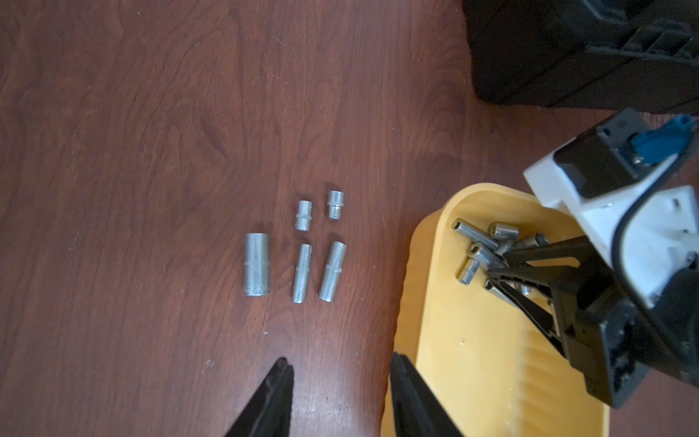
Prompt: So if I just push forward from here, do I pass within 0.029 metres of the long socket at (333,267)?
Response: No.

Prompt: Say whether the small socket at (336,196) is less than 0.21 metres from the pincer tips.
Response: Yes.

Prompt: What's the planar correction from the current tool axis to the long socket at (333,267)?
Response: Shift 1.0 centimetres to the left and 3.9 centimetres down.

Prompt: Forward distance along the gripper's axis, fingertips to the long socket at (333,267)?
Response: The long socket at (333,267): 10.9 centimetres.

